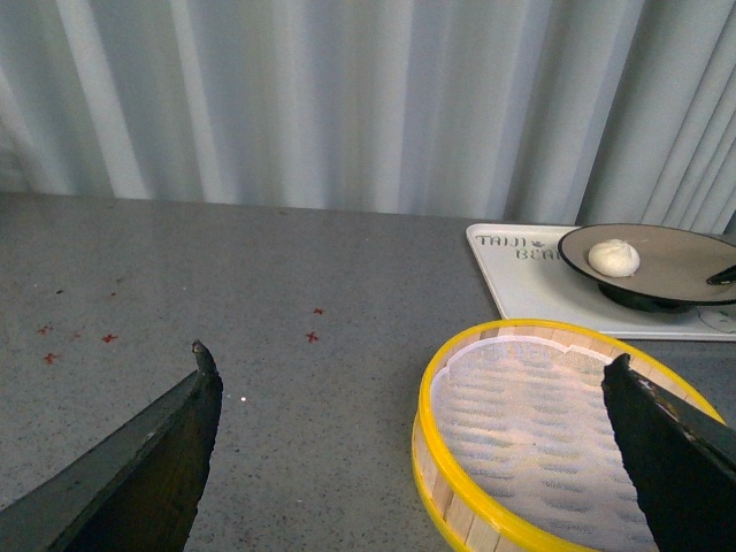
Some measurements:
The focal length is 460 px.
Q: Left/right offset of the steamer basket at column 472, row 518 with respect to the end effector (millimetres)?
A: Roughly 53 millimetres to the right.
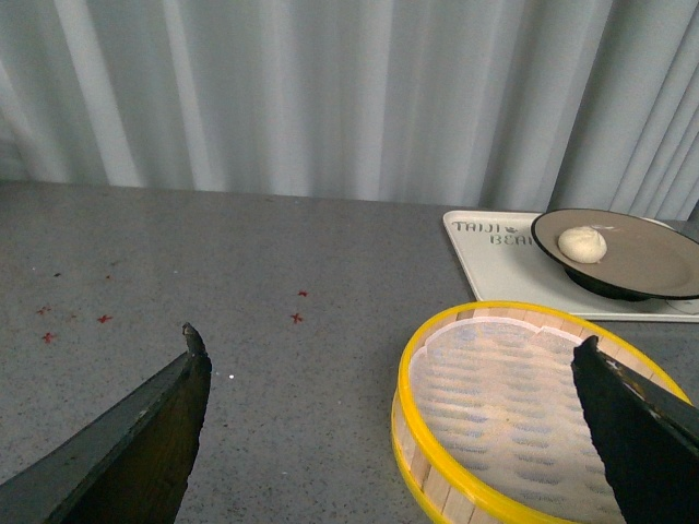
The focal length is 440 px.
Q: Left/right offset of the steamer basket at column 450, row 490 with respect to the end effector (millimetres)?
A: Roughly 54 millimetres to the right.
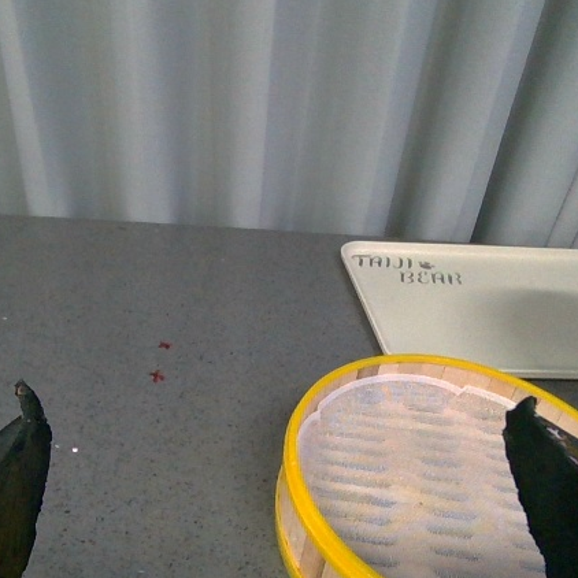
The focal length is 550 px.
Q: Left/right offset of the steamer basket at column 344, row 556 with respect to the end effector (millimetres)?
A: Roughly 51 millimetres to the right.
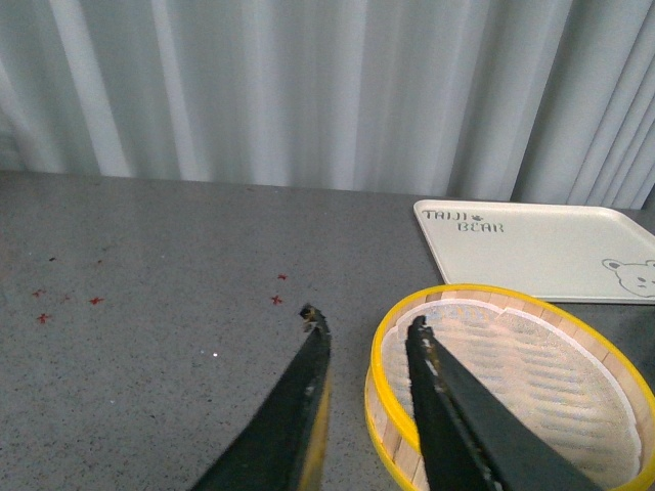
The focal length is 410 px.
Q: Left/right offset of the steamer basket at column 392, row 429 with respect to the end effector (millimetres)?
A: Roughly 38 millimetres to the right.
